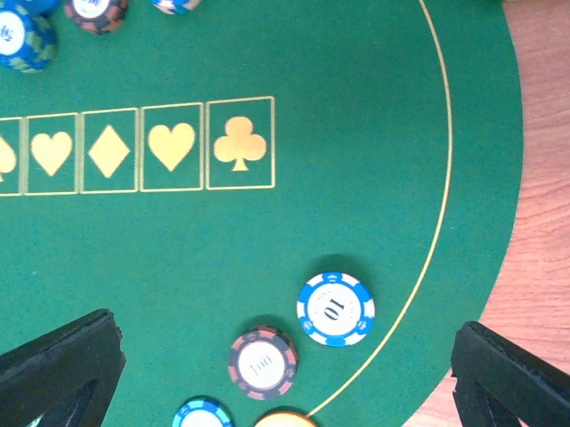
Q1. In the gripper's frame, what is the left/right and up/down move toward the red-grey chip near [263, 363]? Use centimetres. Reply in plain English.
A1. In gripper coordinates, pointing the fingers straight at the red-grey chip near [263, 363] calls for a shift of 1.5 cm to the left and 9.1 cm down.

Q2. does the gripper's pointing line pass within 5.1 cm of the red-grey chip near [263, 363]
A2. No.

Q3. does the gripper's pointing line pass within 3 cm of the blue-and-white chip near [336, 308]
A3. No.

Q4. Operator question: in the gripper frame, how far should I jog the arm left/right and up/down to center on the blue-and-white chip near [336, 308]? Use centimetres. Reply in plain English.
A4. In the gripper's own frame, pointing the fingers straight at the blue-and-white chip near [336, 308] calls for a shift of 2.5 cm to the right and 5.6 cm down.

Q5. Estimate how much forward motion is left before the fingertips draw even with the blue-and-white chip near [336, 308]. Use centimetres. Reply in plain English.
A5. The along-axis distance from the fingertips to the blue-and-white chip near [336, 308] works out to 7.6 cm.

